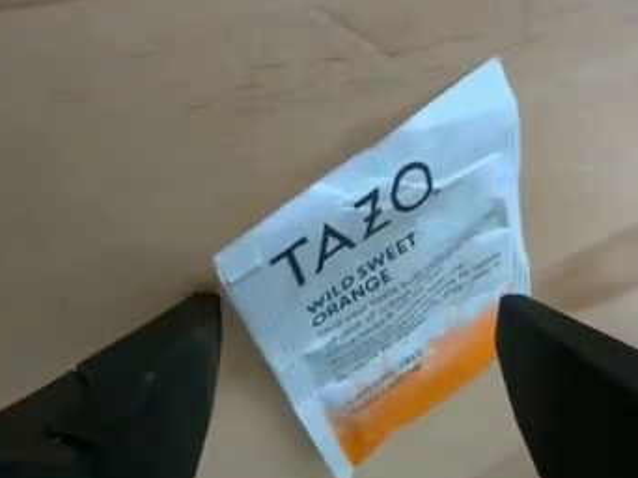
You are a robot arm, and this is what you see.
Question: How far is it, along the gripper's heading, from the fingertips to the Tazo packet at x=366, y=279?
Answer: 1.4 cm.

